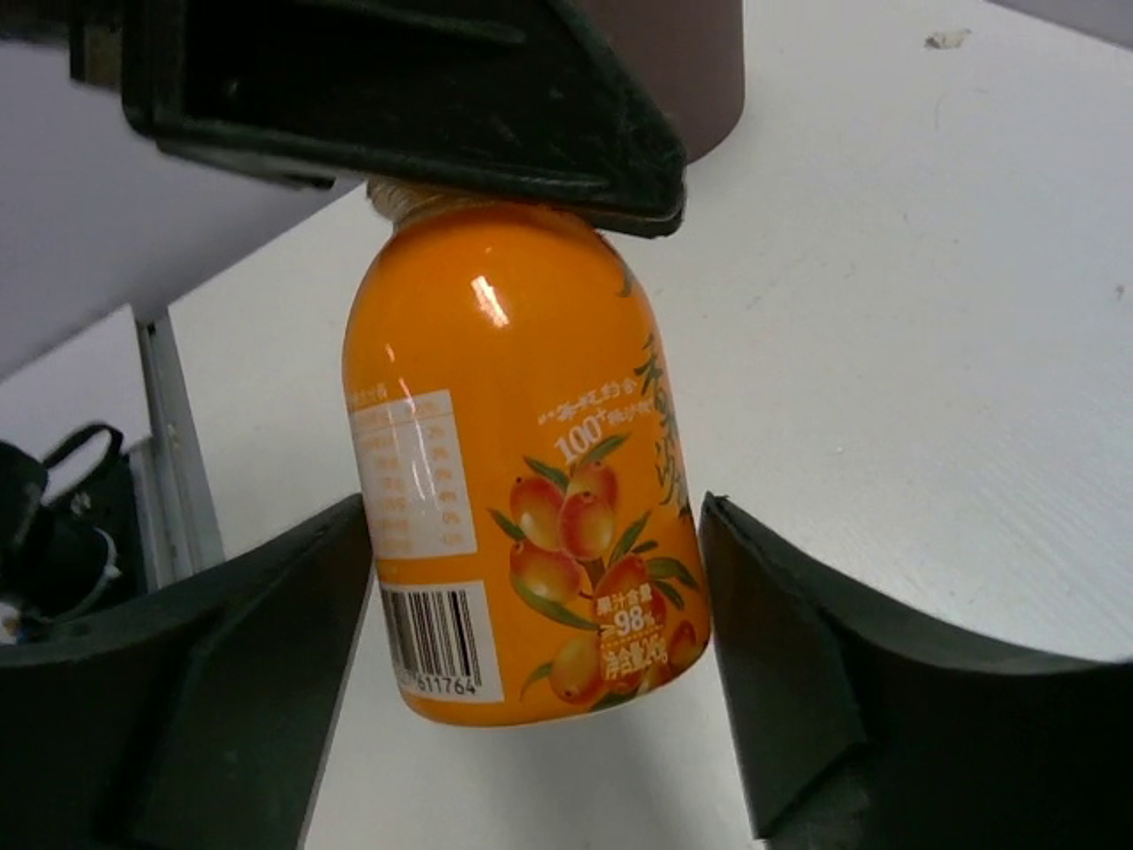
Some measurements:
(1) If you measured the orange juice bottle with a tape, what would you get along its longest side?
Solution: Roughly 88 mm
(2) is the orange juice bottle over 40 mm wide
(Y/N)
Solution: Y
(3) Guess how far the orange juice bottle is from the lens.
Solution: Roughly 111 mm
